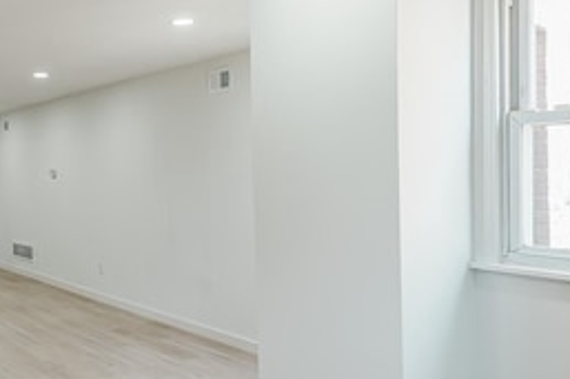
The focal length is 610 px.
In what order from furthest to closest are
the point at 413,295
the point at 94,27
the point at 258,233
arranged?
the point at 94,27, the point at 258,233, the point at 413,295

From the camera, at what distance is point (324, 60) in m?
2.20

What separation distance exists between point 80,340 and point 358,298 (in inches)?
144

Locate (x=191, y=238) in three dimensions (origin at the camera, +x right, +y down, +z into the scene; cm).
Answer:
(-87, 44, 547)

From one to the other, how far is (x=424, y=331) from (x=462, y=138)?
67cm

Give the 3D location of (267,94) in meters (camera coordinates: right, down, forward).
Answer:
(-0.09, -0.37, 2.38)

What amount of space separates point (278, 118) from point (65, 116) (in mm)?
5477

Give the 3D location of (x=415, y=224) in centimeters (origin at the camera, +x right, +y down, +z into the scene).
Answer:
(39, 11, 210)

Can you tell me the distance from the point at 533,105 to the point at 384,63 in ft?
1.99

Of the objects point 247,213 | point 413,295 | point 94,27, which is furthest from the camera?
point 247,213

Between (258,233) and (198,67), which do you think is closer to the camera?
(258,233)

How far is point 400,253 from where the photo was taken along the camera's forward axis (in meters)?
2.05

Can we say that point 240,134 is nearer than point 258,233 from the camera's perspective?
No

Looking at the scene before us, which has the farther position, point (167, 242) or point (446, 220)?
point (167, 242)

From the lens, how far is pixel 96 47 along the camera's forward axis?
14.6 feet

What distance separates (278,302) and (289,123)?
2.26ft

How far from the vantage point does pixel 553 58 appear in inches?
92.5

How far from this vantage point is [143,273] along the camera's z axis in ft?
19.8

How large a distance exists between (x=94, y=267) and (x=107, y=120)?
1698 mm

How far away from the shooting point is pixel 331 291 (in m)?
2.23

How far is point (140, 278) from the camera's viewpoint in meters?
6.06

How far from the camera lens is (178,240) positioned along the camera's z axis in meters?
5.61

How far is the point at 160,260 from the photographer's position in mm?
5816
